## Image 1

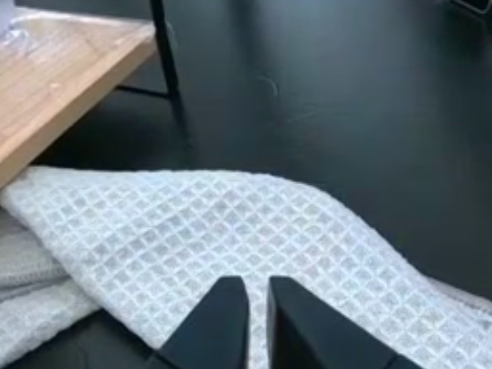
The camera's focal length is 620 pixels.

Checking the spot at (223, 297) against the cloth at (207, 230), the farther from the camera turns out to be the cloth at (207, 230).
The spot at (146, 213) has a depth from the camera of 26.9 cm.
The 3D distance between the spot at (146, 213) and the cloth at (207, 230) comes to 2.8 cm.
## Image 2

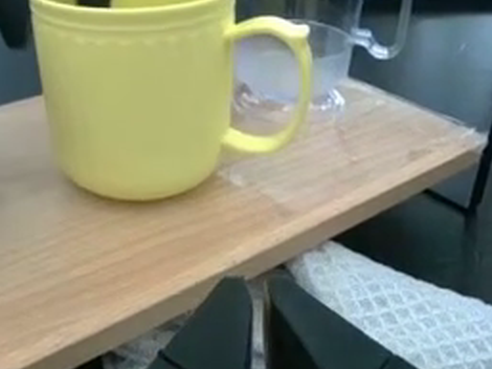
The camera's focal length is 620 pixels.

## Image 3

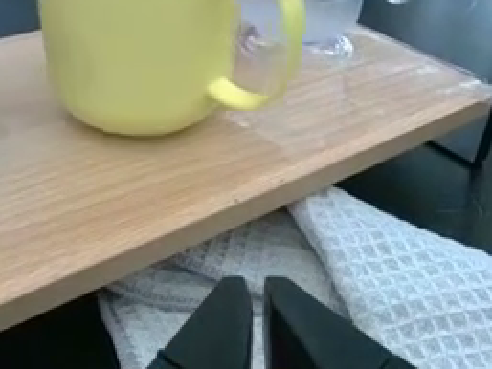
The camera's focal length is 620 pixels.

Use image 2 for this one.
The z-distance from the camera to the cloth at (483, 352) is 24.0 cm.
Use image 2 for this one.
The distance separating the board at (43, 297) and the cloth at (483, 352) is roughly 16.8 cm.
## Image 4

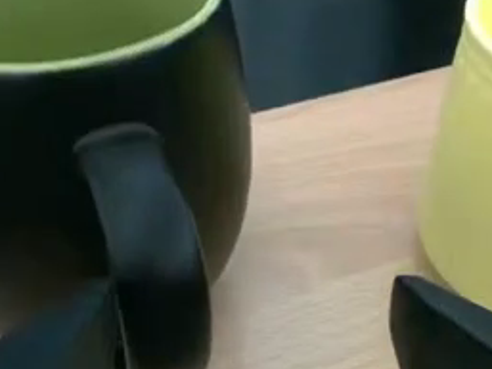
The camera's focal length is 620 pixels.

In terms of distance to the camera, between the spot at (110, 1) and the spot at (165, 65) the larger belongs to the spot at (110, 1).
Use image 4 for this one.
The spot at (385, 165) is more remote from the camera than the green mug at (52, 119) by 14.5 cm.
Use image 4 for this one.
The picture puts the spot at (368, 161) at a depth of 27.3 cm.
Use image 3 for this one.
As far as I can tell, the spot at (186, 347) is 7.6 cm from the camera.
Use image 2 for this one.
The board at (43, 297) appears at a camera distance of 22.8 cm.
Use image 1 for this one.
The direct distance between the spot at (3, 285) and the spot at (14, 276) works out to 0.7 cm.
